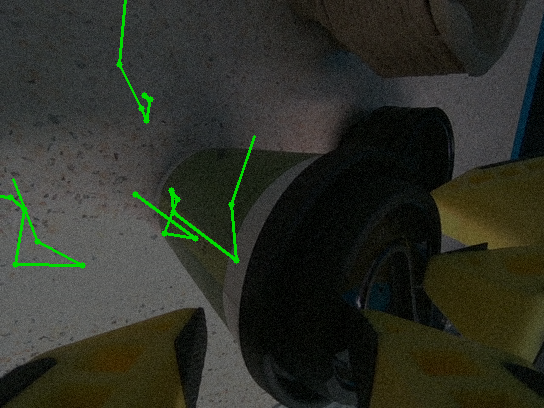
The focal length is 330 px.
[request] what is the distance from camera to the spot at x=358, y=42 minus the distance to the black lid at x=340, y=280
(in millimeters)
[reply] My estimate is 84 mm.
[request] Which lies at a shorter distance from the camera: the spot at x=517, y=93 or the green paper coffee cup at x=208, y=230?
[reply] Looks like the green paper coffee cup at x=208, y=230.
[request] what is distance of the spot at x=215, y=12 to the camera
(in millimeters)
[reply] Maybe 172 mm.
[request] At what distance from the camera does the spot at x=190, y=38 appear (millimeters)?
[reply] Close to 167 mm.
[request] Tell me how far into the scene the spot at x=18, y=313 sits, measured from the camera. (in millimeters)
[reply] 151 mm from the camera.
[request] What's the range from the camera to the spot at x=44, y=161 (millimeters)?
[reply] Roughly 143 mm.
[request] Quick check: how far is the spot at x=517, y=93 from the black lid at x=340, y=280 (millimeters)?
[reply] Roughly 529 mm in a straight line.
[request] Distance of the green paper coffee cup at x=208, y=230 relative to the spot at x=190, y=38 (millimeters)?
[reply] The distance is about 110 mm.
